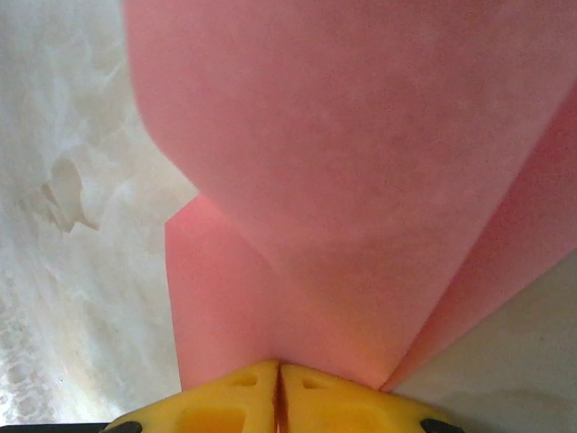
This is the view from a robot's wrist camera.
| the paper located at 370,153 z-depth | 63 millimeters. |
| point 298,305 to the paper located at 370,153 straight line | 35 millimeters. |
| camera depth of point 551,185 | 49 millimeters. |
